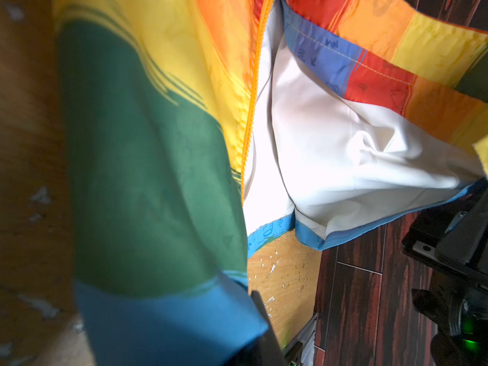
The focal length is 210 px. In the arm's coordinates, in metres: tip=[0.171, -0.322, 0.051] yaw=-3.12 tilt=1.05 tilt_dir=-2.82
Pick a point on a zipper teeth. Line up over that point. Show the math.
Zipper teeth: at (249, 120)
Going straight down, the gripper lands at: (167, 272)
Error right in the picture ≈ 0.073 m
Error up in the picture ≈ 0.083 m
Picture right, in the arm's axes = (cos(yaw), sin(yaw)) = (cos(-3.12), sin(-3.12)) = (-1.000, -0.022)
Picture up, in the arm's axes = (-sin(yaw), cos(yaw)) = (0.022, -1.000)
Move = error right × picture right + error up × picture up = 0.073 × (-1.000, -0.022) + 0.083 × (0.022, -1.000) = (-0.071, -0.085) m
Target = tip + move = (0.171, -0.322) + (-0.071, -0.085) = (0.100, -0.407) m
Distance to move = √((-0.071)² + (-0.085)²) = 0.111 m
Lined up already (within 0.02 m)? 0.111 ≥ 0.02, so no
